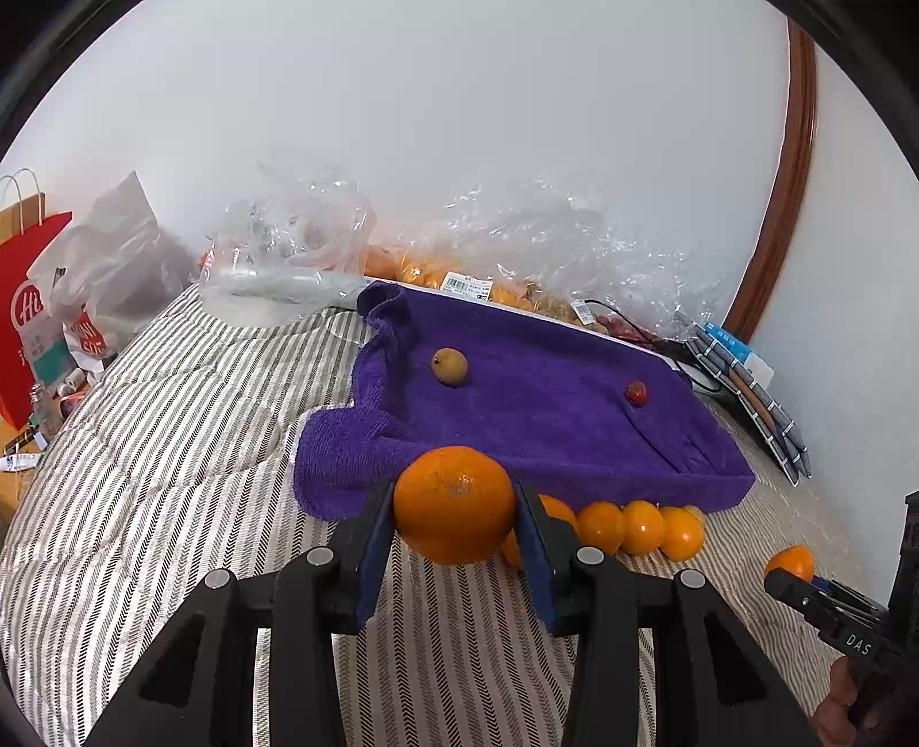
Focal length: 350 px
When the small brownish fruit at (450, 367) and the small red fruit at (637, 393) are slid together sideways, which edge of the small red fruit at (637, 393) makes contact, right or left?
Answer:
left
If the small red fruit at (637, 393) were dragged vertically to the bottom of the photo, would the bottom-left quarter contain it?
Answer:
no
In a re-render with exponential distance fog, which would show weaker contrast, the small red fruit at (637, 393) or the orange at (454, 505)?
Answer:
the small red fruit
